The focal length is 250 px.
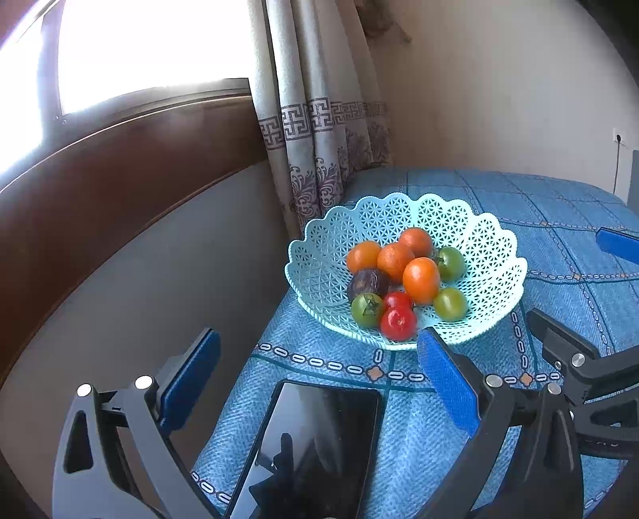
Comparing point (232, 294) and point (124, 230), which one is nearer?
point (124, 230)

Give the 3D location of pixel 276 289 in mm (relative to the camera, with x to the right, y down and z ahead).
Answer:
(-70, 45, 411)

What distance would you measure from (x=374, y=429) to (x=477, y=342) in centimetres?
11.0

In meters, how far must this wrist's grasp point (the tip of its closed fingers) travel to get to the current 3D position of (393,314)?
0.068

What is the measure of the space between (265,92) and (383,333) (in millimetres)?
328

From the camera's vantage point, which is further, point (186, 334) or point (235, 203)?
point (235, 203)

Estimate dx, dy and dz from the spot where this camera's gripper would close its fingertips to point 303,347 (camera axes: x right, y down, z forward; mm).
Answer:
(-12, 38, 69)

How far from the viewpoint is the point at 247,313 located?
35.1cm

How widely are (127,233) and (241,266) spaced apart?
175 millimetres

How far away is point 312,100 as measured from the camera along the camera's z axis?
28.4cm

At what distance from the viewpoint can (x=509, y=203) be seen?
329 millimetres

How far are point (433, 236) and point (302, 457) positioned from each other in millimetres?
259

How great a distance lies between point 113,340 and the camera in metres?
0.167

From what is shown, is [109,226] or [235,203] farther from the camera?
[235,203]

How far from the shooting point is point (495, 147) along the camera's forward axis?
2.831ft

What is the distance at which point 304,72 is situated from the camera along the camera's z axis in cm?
26.4

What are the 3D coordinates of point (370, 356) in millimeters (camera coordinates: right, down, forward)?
(41, 74, 182)

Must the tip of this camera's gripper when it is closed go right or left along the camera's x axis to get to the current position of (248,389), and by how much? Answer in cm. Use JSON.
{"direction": "left", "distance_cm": 5.4}

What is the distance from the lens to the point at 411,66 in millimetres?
811

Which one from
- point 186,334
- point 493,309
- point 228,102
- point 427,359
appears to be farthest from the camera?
point 228,102

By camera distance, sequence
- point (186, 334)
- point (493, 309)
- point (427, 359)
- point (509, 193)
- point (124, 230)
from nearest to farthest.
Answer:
point (427, 359), point (493, 309), point (124, 230), point (186, 334), point (509, 193)

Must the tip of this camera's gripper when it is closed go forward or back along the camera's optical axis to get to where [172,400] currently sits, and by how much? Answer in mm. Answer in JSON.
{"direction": "back", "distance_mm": 69}

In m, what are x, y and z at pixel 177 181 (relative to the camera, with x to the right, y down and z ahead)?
(-0.158, -0.091, 0.236)

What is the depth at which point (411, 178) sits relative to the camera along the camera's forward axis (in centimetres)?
47.0

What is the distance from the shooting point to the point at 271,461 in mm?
117

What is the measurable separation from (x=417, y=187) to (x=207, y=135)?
0.365 metres

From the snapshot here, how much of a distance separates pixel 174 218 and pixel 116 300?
0.365 feet
